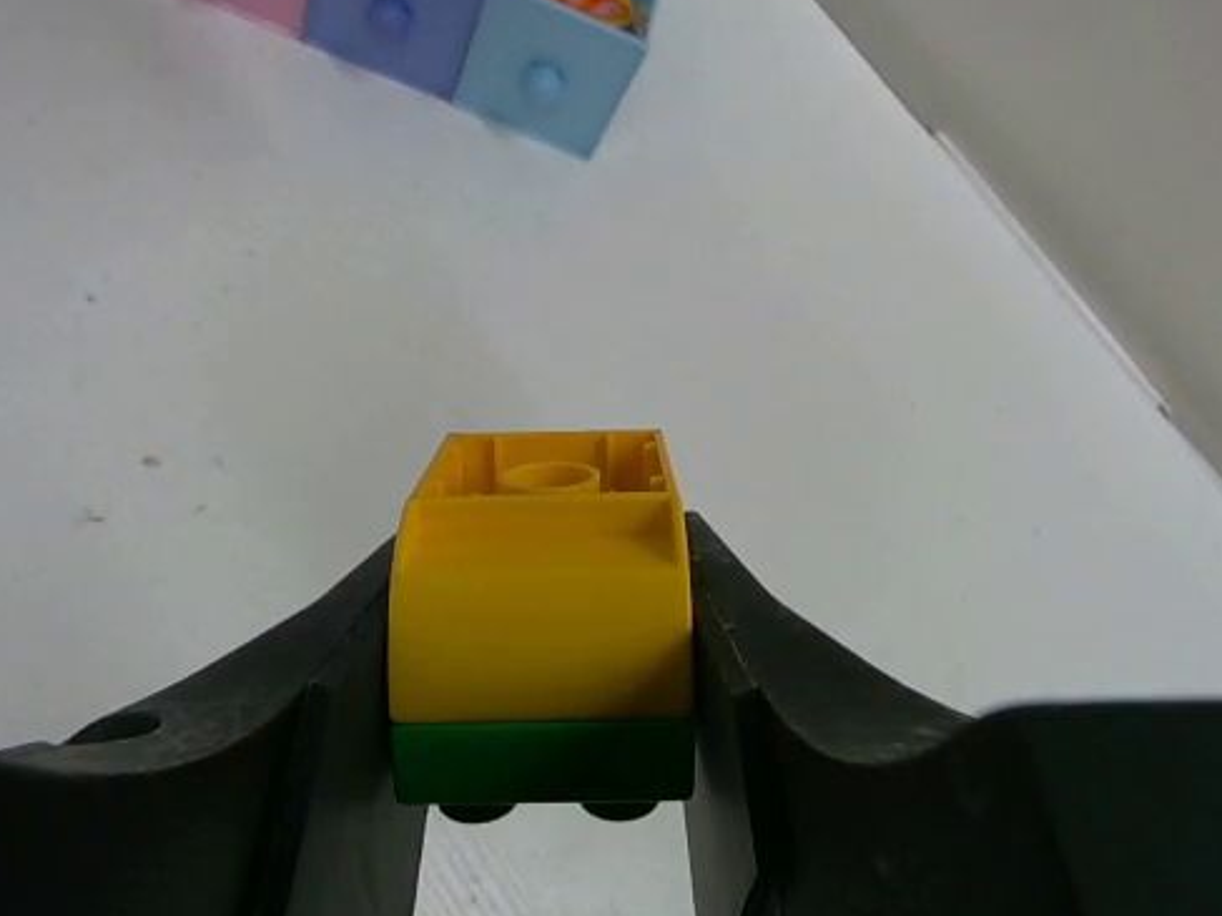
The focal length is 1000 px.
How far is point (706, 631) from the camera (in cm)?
9.9
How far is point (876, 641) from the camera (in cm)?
42.4
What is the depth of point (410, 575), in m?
0.105
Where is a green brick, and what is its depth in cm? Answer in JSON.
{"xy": [575, 759], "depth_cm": 10.4}
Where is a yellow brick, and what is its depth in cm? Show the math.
Position in the image: (543, 563)
Edge pixels: (393, 580), (686, 574)
Size in pixels = √((686 - 393)² + (580 - 574)²) = 293 px
Real size ≈ 3.1 cm
Depth = focal length · real size / size in pixels = 1000 · 3.1 / 293 = 10.6 cm
